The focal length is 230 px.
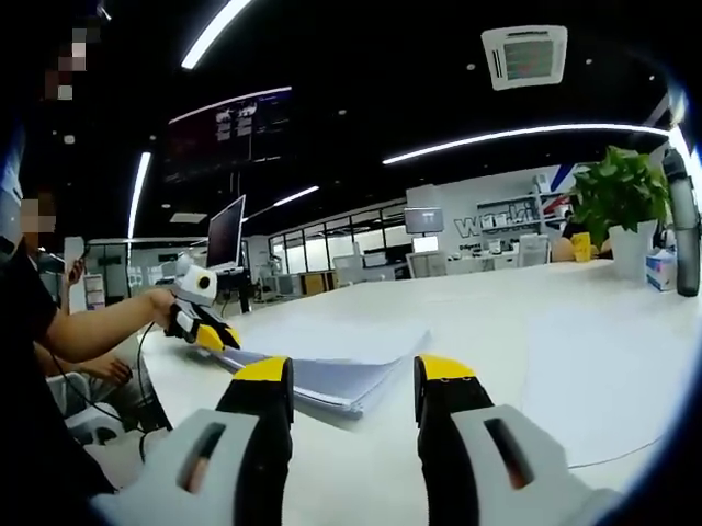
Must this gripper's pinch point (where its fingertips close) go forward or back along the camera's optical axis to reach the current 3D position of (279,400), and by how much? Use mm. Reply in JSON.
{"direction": "back", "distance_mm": 58}

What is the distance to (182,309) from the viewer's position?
0.911 ft

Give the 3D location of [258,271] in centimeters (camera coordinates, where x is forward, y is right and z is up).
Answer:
(559.1, -240.6, -29.3)

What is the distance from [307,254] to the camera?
222.41 inches

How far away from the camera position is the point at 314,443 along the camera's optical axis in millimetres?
125

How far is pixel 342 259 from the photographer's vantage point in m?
3.254

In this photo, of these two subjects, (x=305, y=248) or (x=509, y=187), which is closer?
(x=509, y=187)

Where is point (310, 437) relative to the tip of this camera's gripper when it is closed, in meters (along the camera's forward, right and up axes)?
(0.004, -0.042, -0.076)

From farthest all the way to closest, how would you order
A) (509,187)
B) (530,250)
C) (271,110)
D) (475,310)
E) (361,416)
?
(509,187), (530,250), (271,110), (475,310), (361,416)

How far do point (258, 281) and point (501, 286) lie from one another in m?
5.747

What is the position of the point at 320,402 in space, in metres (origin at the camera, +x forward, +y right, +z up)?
(0.157, -0.025, -0.114)

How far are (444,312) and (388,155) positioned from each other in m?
3.965

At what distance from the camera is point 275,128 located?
723 millimetres

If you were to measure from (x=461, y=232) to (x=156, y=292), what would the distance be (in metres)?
5.474

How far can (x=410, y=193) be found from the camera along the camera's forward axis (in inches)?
214.23

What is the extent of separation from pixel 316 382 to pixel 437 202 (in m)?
5.594

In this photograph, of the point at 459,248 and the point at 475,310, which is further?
the point at 459,248

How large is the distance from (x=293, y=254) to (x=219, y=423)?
578.3cm

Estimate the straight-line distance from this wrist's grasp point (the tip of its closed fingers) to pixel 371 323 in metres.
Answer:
0.334

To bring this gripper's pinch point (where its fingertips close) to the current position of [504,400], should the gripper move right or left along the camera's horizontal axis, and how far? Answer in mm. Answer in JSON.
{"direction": "right", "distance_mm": 110}

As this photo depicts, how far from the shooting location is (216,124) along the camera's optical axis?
68.7cm

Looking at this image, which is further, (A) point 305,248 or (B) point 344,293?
(A) point 305,248

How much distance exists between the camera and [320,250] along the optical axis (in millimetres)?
5630

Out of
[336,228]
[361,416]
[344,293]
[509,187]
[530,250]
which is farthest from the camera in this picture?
[336,228]

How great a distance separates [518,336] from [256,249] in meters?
5.959

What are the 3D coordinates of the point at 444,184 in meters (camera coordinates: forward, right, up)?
(5.037, 2.229, 1.812)

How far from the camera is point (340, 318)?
0.545 meters
